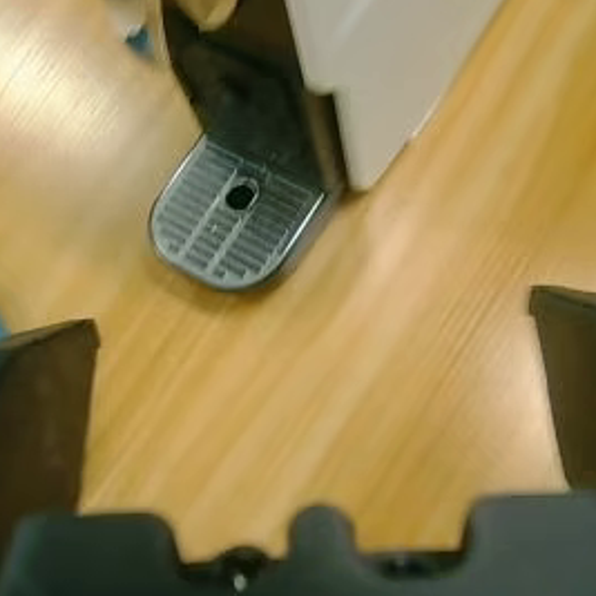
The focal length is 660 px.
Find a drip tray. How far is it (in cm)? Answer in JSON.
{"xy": [231, 222], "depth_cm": 35.7}
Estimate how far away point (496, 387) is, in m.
0.336
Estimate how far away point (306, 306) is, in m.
0.363
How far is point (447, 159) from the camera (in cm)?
37.6
